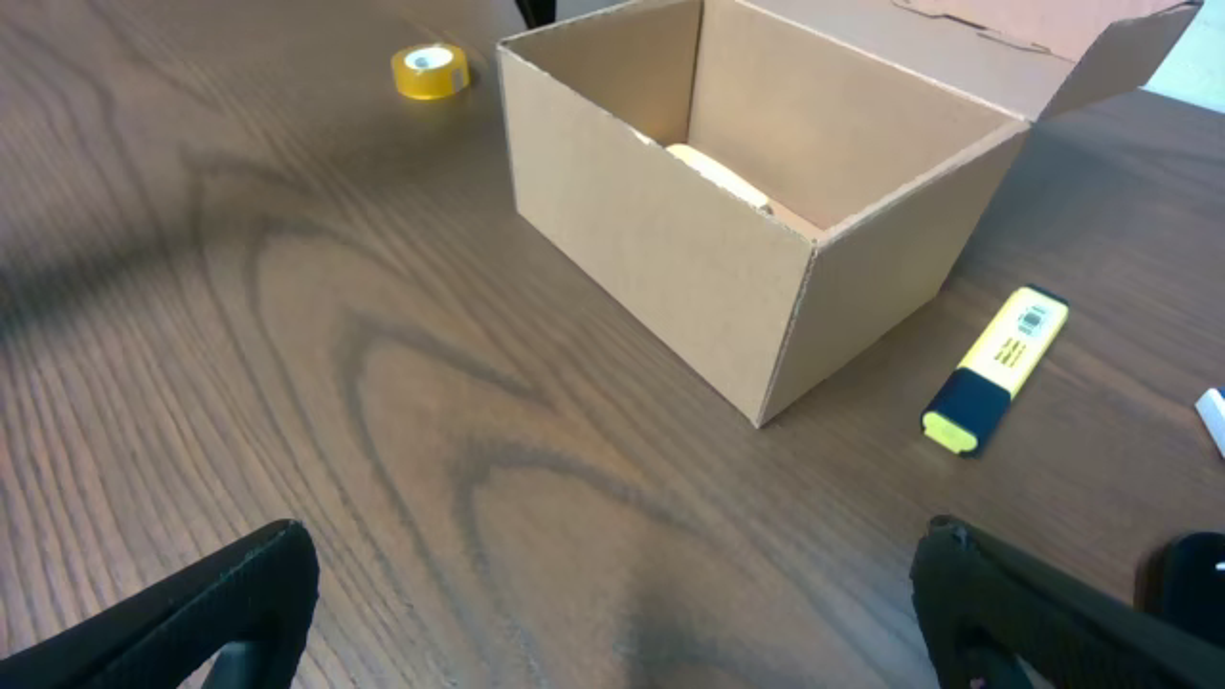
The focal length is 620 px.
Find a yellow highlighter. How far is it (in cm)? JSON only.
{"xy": [963, 414], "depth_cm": 25.3}
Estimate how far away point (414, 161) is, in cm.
40.1
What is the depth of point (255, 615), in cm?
8.2
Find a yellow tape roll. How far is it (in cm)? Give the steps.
Location: (431, 75)
Endpoints: (393, 71), (467, 71)
Span in the image = 467 - 393 = 74 px
Actual span ≈ 5.5 cm
Distance from the camera = focal length * actual span / span in the image = 620 * 5.5 / 74 = 46.1 cm
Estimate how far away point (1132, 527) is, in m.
0.236
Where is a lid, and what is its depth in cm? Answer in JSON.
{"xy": [959, 46], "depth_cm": 31.9}
